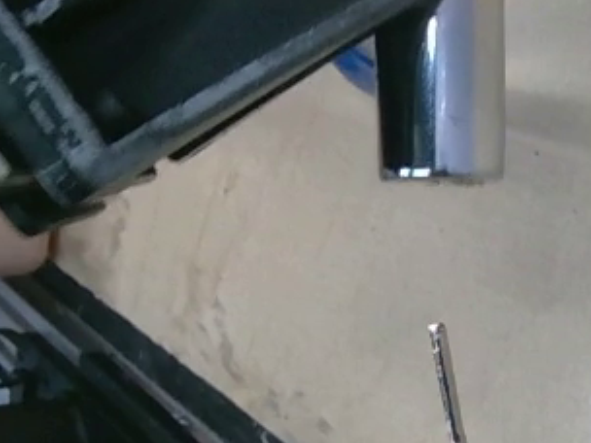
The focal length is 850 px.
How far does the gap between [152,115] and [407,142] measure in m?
0.043

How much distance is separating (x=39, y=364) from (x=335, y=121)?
0.935 ft

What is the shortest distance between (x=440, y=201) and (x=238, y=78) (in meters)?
0.153

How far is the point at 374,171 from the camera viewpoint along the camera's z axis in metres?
0.306

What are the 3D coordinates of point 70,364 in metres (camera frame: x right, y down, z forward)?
(-0.123, 0.082, 0.509)

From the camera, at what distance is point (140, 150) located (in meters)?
0.131

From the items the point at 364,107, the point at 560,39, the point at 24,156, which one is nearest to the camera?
the point at 24,156

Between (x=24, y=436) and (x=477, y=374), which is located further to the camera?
(x=24, y=436)

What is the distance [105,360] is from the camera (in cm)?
48.4

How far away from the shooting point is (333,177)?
12.79 inches

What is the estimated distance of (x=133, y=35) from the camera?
0.145 metres

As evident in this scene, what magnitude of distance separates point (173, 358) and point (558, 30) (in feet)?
0.856

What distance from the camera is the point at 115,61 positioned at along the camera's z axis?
0.145m

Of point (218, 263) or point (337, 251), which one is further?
point (218, 263)

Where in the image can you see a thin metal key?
(450, 399)

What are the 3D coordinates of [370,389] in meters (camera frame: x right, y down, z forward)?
(0.027, 0.061, 0.307)

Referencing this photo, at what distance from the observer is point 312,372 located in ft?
1.106

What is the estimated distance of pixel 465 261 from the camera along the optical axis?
0.268 metres
